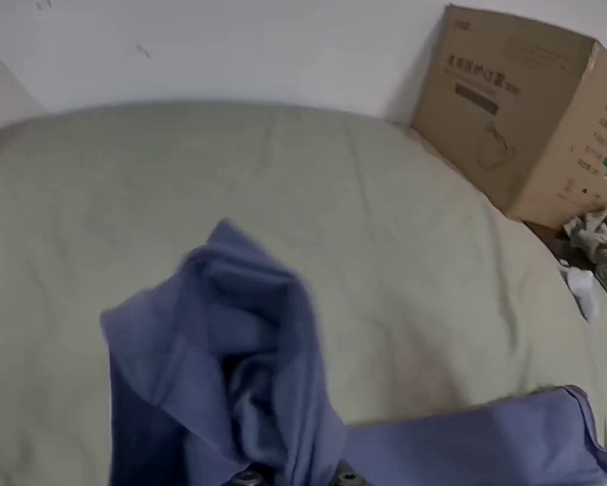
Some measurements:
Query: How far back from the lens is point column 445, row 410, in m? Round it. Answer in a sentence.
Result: From the lens, point column 445, row 410 is about 0.27 meters away.
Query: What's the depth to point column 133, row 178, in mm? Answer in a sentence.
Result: The estimated depth of point column 133, row 178 from the camera is 516 millimeters.
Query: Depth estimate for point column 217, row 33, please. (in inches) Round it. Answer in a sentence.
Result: Point column 217, row 33 lies at roughly 34 inches from the camera.
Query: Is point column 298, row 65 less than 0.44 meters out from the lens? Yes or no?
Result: no
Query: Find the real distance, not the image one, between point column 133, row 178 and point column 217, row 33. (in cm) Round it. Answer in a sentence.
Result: A straight line from point column 133, row 178 to point column 217, row 33 would be 64 centimeters long.
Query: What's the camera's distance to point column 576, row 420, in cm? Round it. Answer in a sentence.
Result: Point column 576, row 420 appears at a camera distance of 23 centimeters.
